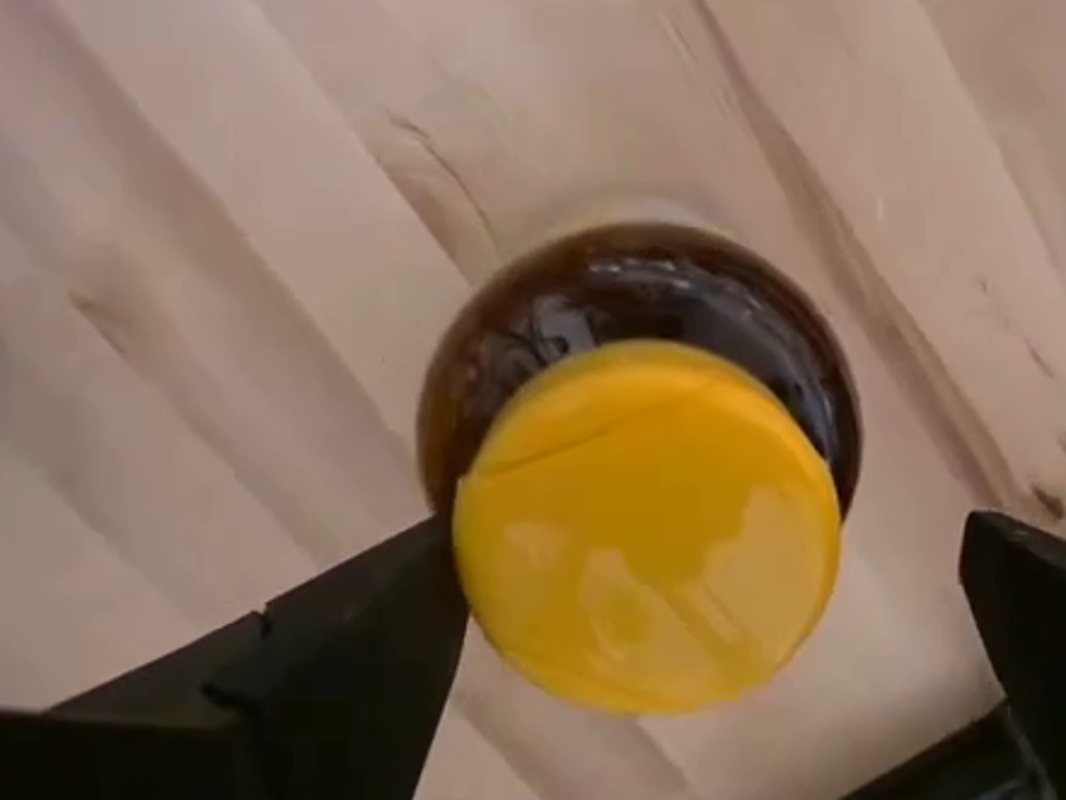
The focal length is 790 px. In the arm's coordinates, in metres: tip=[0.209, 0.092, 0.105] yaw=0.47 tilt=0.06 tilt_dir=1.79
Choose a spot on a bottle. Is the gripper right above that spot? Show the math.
Bottle: at (641, 404)
Going straight down, the gripper lands at: (726, 542)
Error right in the picture ≈ -0.011 m
Error up in the picture ≈ 0.024 m
Picture right, in the arm's axes = (cos(yaw), sin(yaw)) = (cos(0.47), sin(0.47)) = (0.892, 0.453)
Picture up, in the arm's axes = (-sin(yaw), cos(yaw)) = (-0.453, 0.892)
Move = error right * picture right + error up * picture up = -0.011 * (0.892, 0.453) + 0.024 * (-0.453, 0.892) = (-0.021, 0.016) m
Target = tip + move = (0.209, 0.092) + (-0.021, 0.016) = (0.188, 0.108) m
Distance to move = sqrt((-0.021)^2 + 0.016^2) = 0.026 m
Lined up (within 0.02 m)? 0.026 >= 0.02, so no
